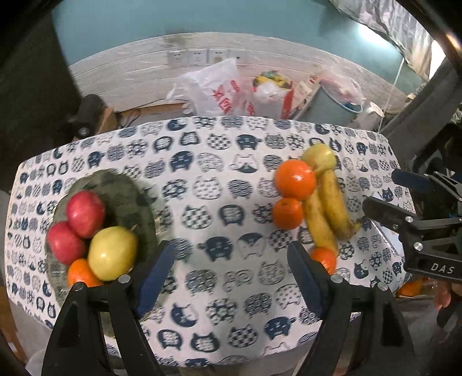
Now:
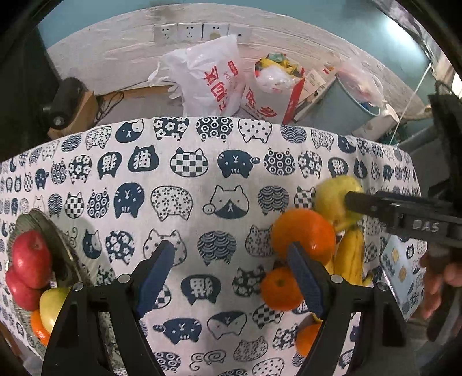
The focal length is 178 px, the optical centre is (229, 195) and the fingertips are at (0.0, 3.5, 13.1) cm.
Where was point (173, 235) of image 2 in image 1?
[213, 180]
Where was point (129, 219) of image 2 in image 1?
[183, 171]
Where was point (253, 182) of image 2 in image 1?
[259, 153]
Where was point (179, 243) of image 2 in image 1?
[216, 185]
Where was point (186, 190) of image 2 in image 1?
[218, 156]
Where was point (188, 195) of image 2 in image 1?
[220, 158]
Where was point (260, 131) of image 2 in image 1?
[260, 123]
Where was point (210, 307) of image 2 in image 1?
[238, 230]
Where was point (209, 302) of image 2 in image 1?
[237, 226]
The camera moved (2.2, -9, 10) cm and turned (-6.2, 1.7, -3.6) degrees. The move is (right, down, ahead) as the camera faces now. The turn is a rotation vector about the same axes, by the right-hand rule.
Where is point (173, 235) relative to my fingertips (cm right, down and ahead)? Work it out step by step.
Same point in image 1: (213, 180)
Lens distortion: small
Without the rotation = (213, 180) rotated by (6.2, -1.7, 3.6) degrees = (209, 159)
Parallax in y = 159 − 235 = -76 px
Pixels from centre = 159 − 195 = -36 px
Depth = (focal length × move down − pixels from centre × move ahead) ÷ parallax = (178 × (-9) − (-36) × 10) ÷ (-76) = (-1602 − (-360)) ÷ (-76) = -1242 ÷ (-76) = 16.3 cm
Right of the camera ≈ -5.4 cm
Down from the camera ≈ 3.8 cm
Offset = (right, down, depth) − fingertips = (-5.4, 3.8, 16.3) − (0.0, 3.5, 13.1) = (-5.4, 0.3, 3.2) cm
Would closing now pinch that exact spot? no
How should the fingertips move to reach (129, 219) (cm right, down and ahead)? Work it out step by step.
Same point in image 1: (183, 171)
Lens distortion: too large to triangulate
Depth by eye ≈ 15.1 cm
Right of the camera ≈ -9.7 cm
Down from the camera ≈ 2.4 cm
Offset = (right, down, depth) − fingertips = (-9.7, 2.4, 15.1) − (0.0, 3.5, 13.1) = (-9.7, -1.1, 2.0) cm
Would closing now pinch that exact spot? no
